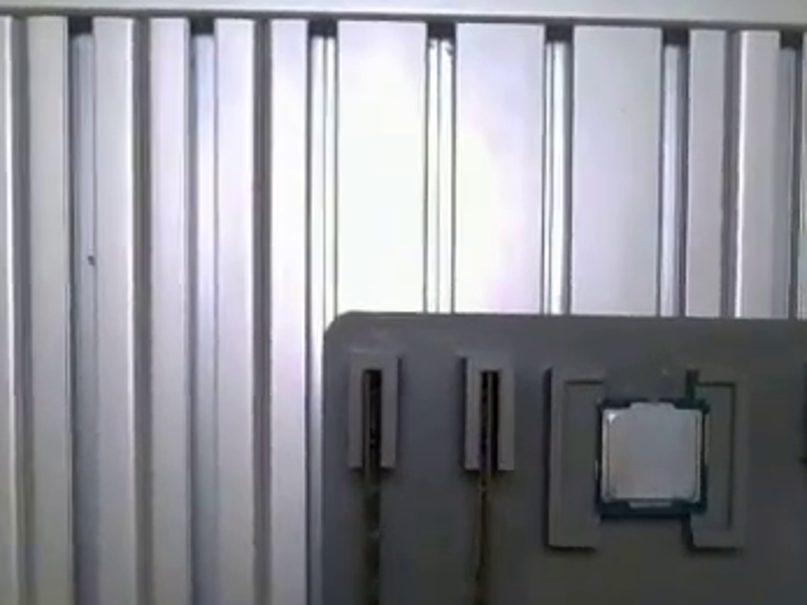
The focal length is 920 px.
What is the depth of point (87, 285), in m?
0.30
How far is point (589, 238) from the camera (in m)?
0.31
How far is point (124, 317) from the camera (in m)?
0.30
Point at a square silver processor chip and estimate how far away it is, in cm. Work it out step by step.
Location: (652, 468)
Edge pixels: (651, 403), (651, 510)
Size in the image = 510 - 403 = 107 px
Physical size ≈ 3.4 cm
Depth = focal length × physical size / size in the image = 920 × 3.4 / 107 = 29.2 cm
